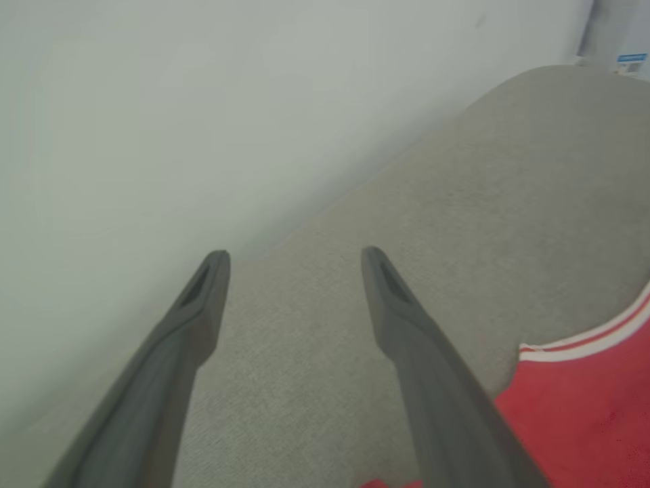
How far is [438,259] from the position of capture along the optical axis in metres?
0.338

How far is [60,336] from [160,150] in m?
0.292

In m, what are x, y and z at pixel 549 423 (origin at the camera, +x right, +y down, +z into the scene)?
(0.152, 0.121, 0.228)

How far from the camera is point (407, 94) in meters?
0.601

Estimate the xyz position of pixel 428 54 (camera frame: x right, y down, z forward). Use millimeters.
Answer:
(185, -337, 582)

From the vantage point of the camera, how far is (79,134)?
1.082 ft

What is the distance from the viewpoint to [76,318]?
436 mm

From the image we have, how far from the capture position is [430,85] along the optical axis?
2.056ft

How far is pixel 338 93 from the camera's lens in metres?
0.506

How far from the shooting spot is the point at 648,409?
215 mm

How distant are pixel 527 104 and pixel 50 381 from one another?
2.630 feet

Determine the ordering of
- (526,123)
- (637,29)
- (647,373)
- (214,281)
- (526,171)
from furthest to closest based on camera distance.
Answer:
(637,29) → (526,123) → (526,171) → (647,373) → (214,281)

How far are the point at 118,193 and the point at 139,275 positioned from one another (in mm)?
130

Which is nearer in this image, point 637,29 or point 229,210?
point 229,210

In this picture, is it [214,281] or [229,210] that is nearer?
[214,281]

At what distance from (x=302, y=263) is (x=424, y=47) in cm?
45.3

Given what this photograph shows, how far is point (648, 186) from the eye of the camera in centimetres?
34.6

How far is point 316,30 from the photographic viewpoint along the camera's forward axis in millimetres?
431

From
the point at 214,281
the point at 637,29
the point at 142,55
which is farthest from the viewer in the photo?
the point at 637,29

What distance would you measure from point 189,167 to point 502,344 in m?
0.396

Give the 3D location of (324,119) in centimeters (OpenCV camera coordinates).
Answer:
(0.0, -19.6, 51.7)

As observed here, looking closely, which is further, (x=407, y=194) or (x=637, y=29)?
(x=637, y=29)

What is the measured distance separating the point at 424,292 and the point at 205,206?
1.046 ft
